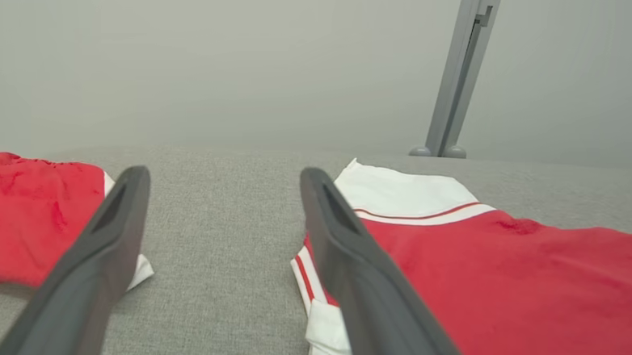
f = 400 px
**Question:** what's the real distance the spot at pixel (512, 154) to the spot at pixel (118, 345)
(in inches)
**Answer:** 31.3 in

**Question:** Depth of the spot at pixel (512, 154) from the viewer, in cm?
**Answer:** 83.3 cm

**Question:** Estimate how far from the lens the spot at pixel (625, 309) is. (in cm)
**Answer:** 29.6 cm

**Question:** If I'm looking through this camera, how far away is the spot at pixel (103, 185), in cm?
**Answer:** 32.6 cm

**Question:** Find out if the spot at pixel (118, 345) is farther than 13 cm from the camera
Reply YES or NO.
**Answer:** YES

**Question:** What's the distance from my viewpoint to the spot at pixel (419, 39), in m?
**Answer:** 0.698 m

